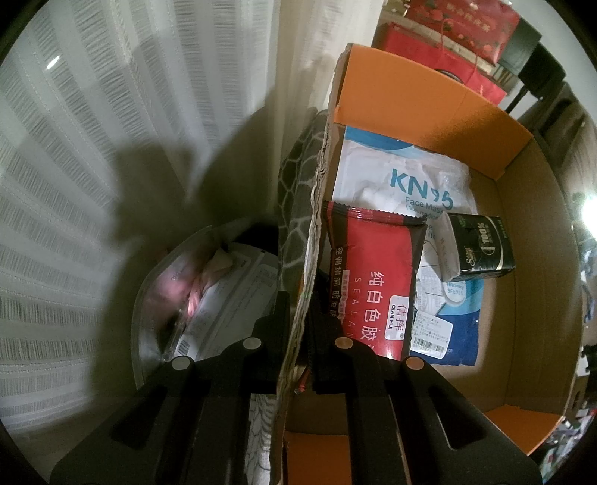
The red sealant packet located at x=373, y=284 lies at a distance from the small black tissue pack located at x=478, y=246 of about 0.108m.
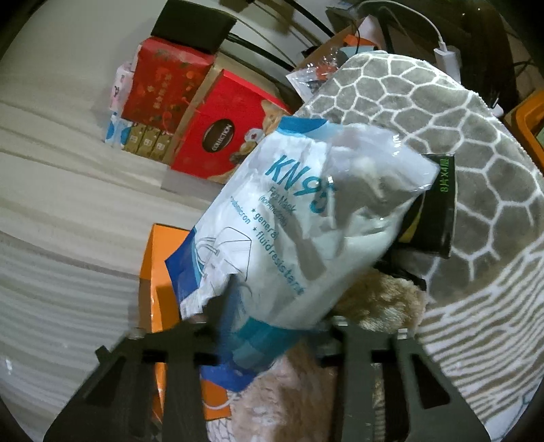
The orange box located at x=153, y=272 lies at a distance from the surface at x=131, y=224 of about 0.348m.
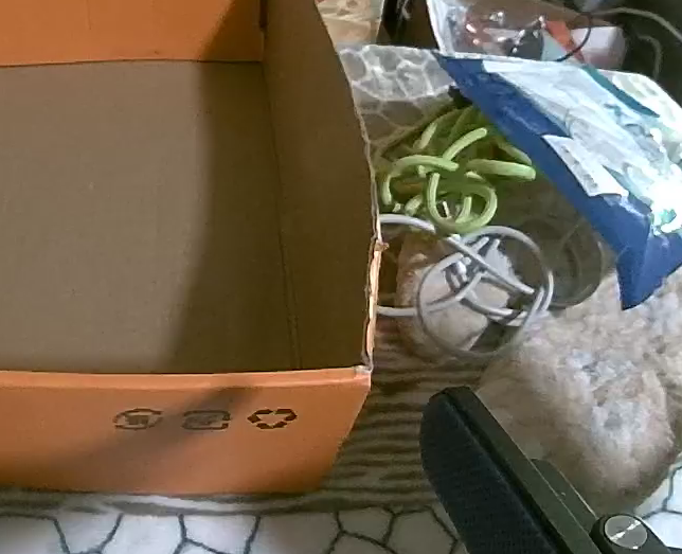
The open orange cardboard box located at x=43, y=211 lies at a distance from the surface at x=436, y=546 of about 0.248m.
